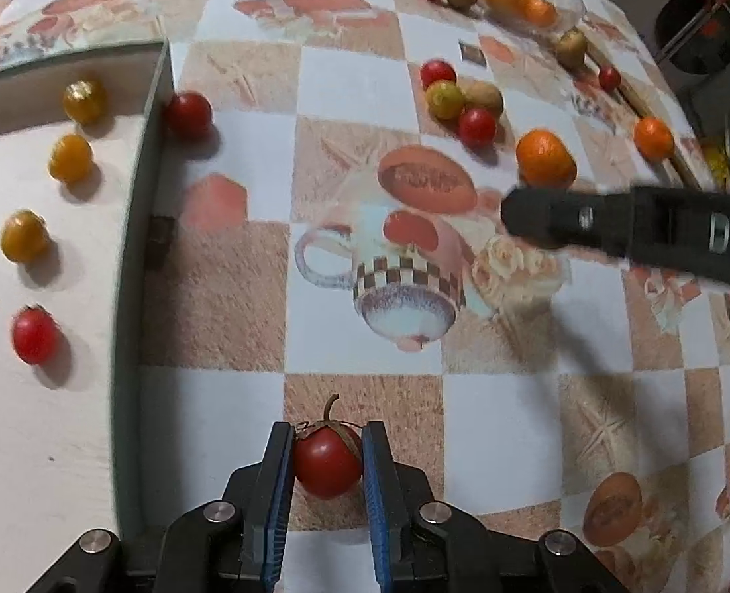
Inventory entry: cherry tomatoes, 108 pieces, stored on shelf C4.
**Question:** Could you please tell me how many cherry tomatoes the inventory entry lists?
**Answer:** 108 pieces

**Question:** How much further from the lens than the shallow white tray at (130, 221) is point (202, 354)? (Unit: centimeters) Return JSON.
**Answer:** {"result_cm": 2.3}

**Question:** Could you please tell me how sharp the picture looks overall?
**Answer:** The picture is slightly soft and grainy, though the main objects are still easy to make out.

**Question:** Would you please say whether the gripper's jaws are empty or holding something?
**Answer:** Holding something

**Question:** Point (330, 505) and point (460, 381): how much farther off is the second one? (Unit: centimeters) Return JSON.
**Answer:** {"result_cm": 3.0}

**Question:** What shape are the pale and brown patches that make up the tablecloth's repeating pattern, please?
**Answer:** Squares

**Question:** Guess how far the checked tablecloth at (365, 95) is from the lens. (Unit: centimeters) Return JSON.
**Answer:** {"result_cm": 21.0}

